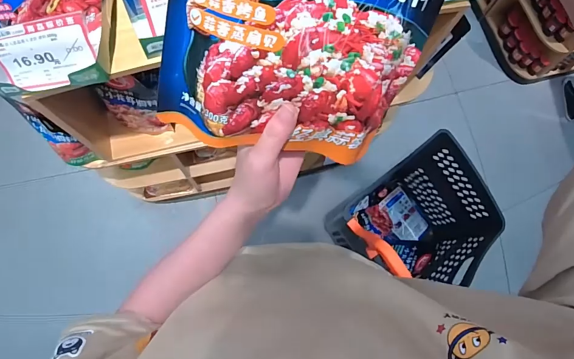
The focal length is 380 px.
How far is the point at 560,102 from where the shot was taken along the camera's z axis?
1850 mm

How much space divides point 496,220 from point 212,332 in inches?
43.65

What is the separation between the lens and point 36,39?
343 millimetres

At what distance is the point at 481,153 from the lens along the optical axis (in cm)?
181.9

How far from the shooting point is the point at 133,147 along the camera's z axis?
814 millimetres

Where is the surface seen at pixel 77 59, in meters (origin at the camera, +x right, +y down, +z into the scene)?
(-0.254, -0.143, 0.387)

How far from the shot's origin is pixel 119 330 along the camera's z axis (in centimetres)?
32.1

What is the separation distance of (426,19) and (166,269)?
0.307 metres

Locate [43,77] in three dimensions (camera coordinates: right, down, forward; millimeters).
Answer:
(-315, -127, 400)

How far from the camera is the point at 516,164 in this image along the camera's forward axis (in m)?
1.886

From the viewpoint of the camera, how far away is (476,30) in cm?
185.8

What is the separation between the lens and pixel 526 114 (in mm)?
1858

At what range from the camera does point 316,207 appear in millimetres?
1510

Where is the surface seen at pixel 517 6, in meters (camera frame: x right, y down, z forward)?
(1.266, -0.821, 1.539)
